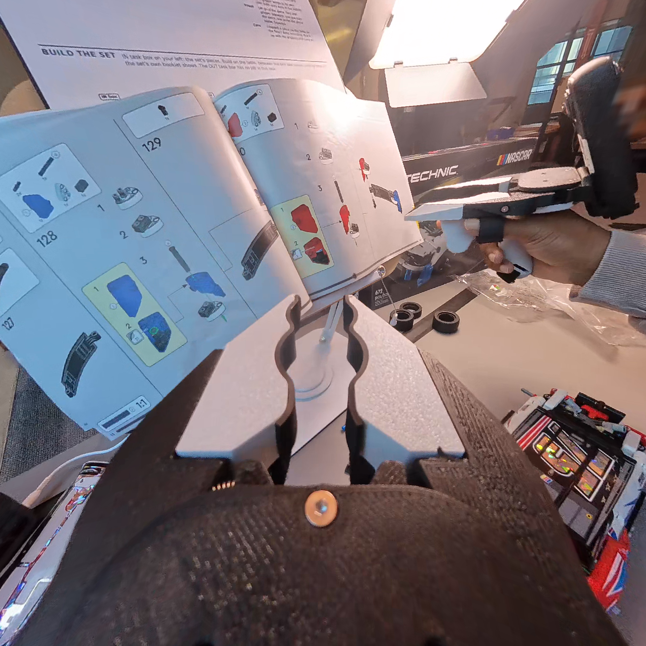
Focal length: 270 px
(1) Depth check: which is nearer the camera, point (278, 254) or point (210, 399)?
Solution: point (210, 399)
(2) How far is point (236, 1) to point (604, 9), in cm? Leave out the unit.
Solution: 650.3
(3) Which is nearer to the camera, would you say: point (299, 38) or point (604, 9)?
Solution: point (299, 38)
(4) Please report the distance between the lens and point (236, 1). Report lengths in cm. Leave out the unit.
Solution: 27.1
